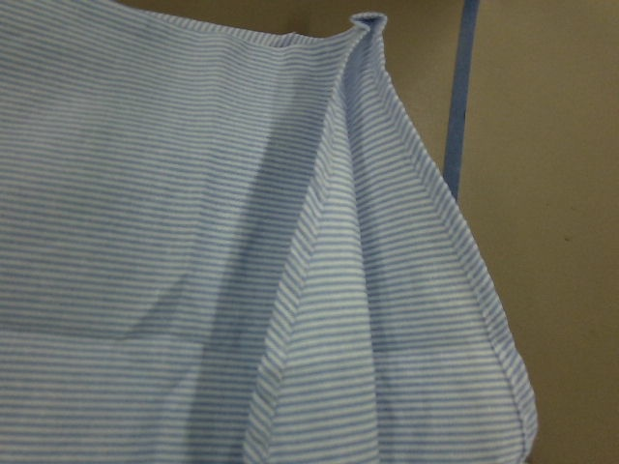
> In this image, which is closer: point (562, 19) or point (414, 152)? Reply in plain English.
Going with point (414, 152).
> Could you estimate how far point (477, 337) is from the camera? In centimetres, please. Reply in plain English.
It's 15 cm away.
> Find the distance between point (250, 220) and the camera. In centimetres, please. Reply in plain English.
About 18 cm from the camera.
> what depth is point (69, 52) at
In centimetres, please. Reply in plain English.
The camera is 18 cm from point (69, 52).
